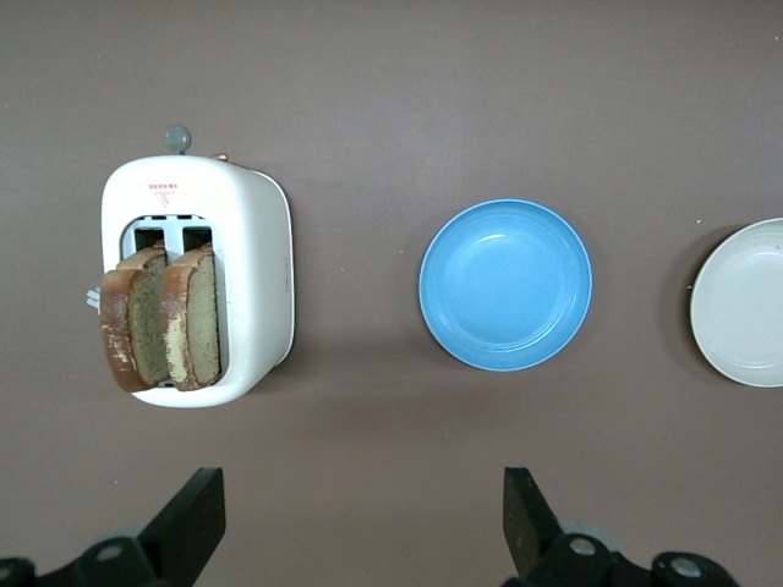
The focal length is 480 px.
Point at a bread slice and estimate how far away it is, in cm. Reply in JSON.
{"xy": [129, 286], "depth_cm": 34.5}
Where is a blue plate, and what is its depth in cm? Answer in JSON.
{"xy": [507, 278], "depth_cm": 56.1}
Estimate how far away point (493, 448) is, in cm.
59.6
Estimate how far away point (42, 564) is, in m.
0.623
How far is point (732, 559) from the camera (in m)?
0.613
